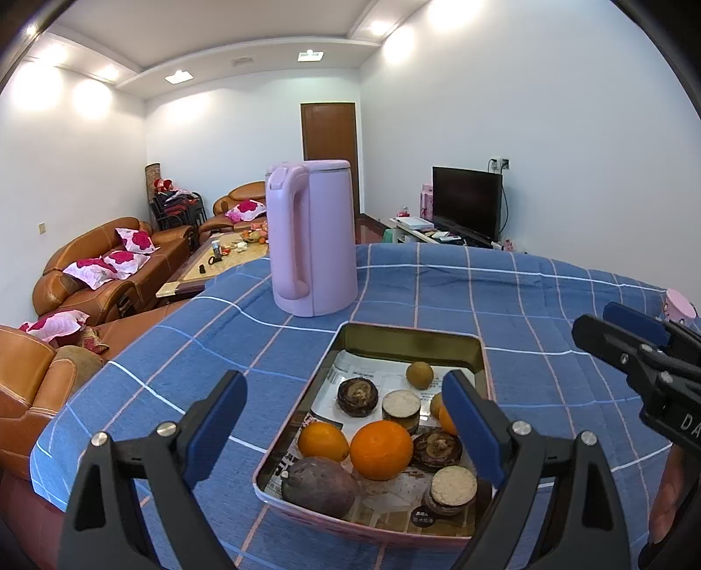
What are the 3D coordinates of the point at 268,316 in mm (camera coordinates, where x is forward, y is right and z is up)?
(390, -111, -25)

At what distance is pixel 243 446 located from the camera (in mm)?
195

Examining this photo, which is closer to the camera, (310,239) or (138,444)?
(138,444)

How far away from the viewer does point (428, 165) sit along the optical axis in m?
2.279

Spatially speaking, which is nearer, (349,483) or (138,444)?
(138,444)

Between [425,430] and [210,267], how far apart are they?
1.702 metres

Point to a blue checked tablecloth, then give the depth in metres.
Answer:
(526,298), 0.373 metres

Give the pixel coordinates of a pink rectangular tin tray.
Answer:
(397, 331)

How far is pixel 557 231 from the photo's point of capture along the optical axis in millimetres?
1098

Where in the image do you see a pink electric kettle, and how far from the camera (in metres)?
[311, 237], 0.337 metres

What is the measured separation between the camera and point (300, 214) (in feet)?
1.041

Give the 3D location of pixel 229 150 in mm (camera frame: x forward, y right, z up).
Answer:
(3389, -1744, 2288)

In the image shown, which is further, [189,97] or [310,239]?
[189,97]

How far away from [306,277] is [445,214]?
1.927m

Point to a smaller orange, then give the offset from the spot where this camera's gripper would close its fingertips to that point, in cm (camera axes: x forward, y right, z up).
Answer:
(322,441), offset (4.5, -1.4, -6.8)

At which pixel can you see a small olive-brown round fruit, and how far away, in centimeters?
[419, 375], 24.5 centimeters

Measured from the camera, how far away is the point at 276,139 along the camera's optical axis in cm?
352.0

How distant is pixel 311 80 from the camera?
10.510ft

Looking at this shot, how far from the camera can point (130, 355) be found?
25.2 cm

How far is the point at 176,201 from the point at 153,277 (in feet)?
6.197

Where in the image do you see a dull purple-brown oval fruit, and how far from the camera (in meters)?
[320,485], 0.131 meters

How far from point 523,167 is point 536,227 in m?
0.386

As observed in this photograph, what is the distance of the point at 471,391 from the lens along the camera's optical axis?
89 mm
